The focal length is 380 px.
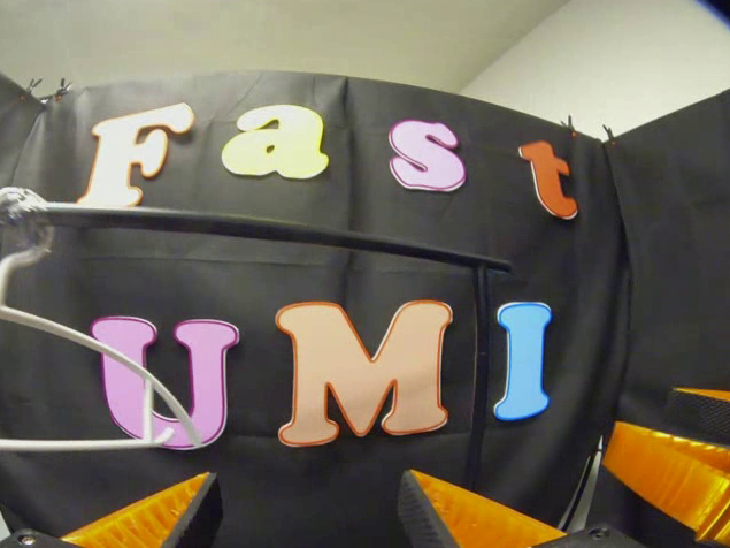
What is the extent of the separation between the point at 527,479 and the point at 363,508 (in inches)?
15.21

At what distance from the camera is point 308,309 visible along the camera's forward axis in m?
0.63

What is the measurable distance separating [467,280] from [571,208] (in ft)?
1.40

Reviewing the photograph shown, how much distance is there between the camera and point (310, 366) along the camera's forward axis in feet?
1.99

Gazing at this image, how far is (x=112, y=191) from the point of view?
64.3cm

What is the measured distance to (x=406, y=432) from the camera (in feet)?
2.02

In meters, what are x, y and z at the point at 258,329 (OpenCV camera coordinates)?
(-0.187, 0.110, 0.617)

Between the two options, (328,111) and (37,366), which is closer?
(37,366)

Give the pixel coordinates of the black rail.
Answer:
(266, 226)

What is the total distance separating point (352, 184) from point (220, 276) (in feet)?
1.12

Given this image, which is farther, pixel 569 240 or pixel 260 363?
pixel 569 240

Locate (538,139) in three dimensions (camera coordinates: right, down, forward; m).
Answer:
(0.522, -0.456, 0.939)

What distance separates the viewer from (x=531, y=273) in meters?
0.79

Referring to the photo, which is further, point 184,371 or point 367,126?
point 367,126

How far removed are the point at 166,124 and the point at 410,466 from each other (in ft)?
3.25

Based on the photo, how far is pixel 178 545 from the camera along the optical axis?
0.232 ft

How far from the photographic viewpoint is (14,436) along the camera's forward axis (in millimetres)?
428

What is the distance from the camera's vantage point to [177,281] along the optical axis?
0.61 meters
